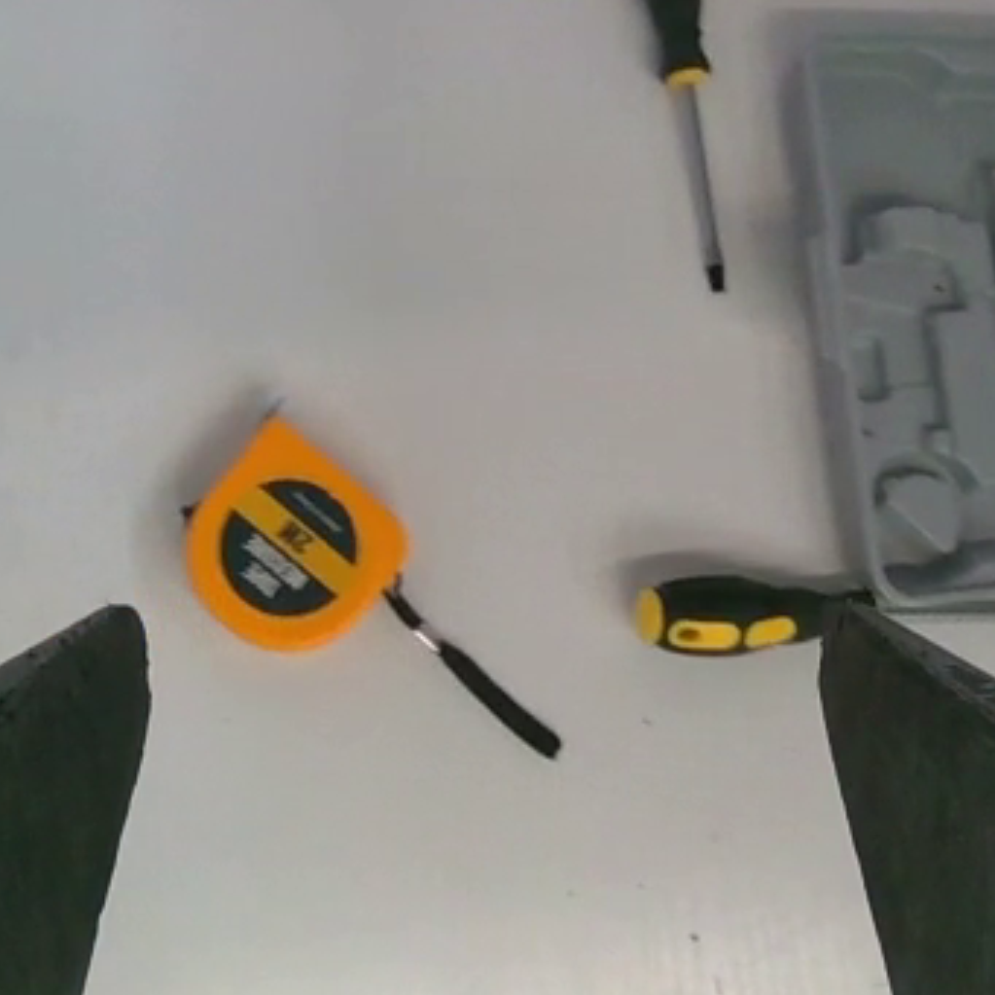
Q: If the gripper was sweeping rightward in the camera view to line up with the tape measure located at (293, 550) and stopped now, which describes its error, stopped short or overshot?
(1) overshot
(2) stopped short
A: 1
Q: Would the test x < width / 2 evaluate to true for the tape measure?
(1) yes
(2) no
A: 1
